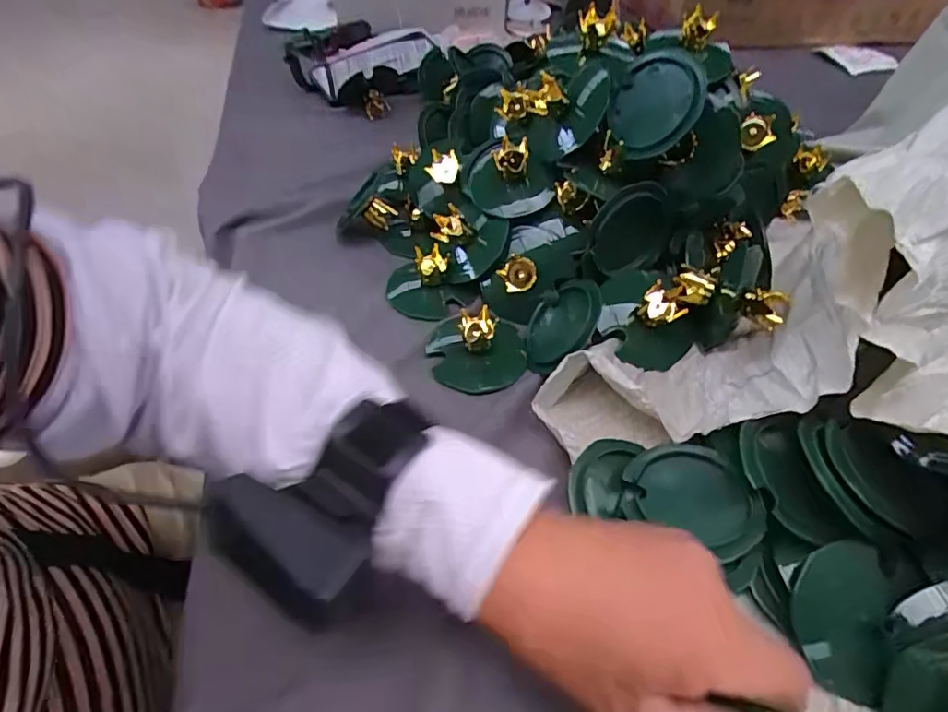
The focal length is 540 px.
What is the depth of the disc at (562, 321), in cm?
39.6
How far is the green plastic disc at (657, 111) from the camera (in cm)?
38.0
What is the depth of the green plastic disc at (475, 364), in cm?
41.4
